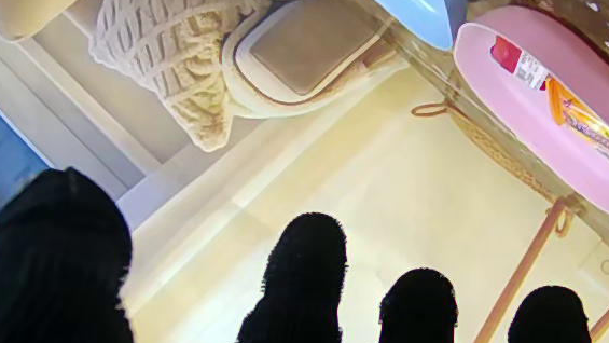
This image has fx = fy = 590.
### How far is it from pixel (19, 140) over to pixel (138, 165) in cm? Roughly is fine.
12

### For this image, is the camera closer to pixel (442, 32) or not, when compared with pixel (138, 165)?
yes

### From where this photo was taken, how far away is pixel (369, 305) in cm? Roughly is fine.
59

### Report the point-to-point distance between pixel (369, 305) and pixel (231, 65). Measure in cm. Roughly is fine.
28

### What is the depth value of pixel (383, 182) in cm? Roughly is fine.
62

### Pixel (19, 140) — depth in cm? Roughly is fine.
61

